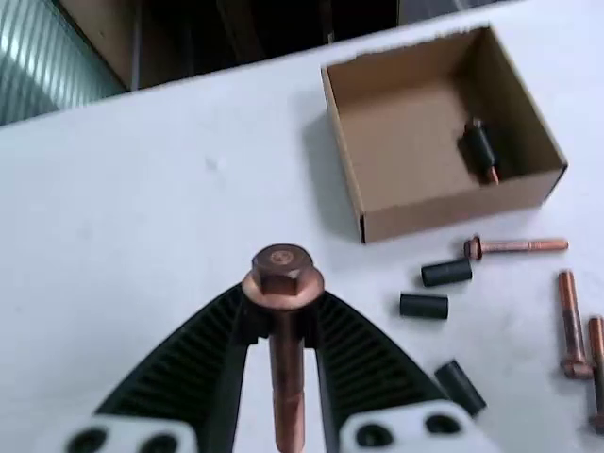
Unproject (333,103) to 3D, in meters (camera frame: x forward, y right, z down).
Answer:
(0.357, 0.026, -0.102)

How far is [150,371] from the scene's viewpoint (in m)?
0.091

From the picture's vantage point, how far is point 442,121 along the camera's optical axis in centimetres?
39.5

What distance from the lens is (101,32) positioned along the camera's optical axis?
1016 mm

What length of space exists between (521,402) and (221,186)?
29.6 cm

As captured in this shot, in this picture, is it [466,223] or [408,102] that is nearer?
[466,223]

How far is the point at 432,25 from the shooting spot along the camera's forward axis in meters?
0.455

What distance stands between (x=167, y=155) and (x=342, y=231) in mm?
199

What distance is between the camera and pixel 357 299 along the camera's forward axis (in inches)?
13.12

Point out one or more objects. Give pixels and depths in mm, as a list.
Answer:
- copper bolt [288,378]: 123 mm

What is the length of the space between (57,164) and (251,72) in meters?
0.227

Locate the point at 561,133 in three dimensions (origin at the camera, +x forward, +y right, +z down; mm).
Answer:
(373, 226, -80)

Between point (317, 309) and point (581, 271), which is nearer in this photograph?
point (317, 309)

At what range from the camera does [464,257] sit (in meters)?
0.336

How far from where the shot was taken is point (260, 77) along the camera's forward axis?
0.459 m

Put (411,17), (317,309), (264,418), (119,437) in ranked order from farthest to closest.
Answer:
(411,17) → (264,418) → (317,309) → (119,437)

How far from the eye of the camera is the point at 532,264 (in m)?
0.326

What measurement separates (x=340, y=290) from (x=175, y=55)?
54.49 inches
